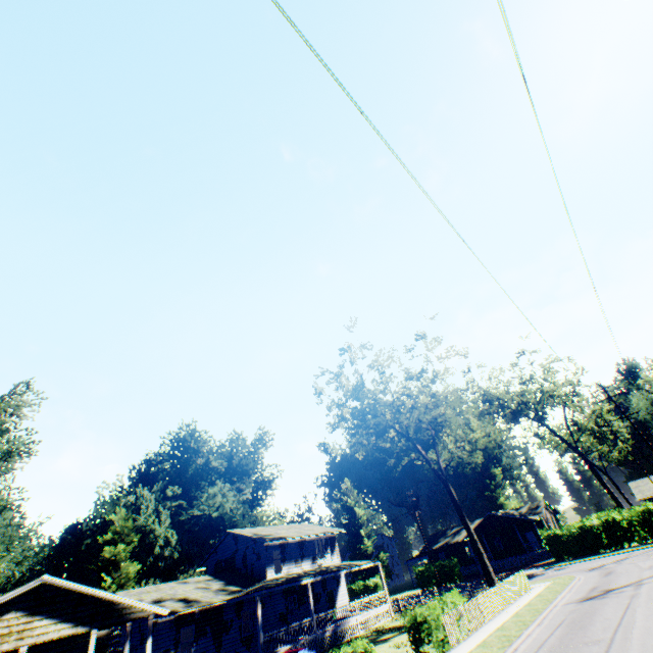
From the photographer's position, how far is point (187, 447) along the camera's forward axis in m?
52.2

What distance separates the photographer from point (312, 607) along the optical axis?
25375mm

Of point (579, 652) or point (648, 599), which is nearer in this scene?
point (579, 652)

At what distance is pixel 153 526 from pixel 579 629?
141ft

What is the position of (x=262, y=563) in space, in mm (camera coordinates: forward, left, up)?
(30109, 5881, -21876)

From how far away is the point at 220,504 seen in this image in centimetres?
4469

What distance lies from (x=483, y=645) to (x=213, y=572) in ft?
95.5

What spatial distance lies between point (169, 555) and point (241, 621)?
2002cm

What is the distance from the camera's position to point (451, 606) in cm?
1747

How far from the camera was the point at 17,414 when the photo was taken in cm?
4222

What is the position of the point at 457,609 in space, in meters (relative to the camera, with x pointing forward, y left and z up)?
(17.94, -7.20, -15.56)

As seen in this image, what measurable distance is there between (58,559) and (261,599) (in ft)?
114

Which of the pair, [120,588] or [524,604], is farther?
[120,588]

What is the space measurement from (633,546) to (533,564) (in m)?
12.7

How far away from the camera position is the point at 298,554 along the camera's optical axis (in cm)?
3266

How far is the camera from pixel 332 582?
110ft

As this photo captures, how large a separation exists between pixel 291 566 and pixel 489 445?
59982mm

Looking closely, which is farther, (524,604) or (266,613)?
(266,613)

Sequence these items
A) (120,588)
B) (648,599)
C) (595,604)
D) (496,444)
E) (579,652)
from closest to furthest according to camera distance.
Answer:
(579,652), (648,599), (595,604), (120,588), (496,444)

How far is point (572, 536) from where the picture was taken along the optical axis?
3684cm

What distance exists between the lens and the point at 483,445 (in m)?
71.2

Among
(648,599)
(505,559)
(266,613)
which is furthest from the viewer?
(505,559)

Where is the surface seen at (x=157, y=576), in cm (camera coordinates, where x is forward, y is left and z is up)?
(4288, 2217, -3289)
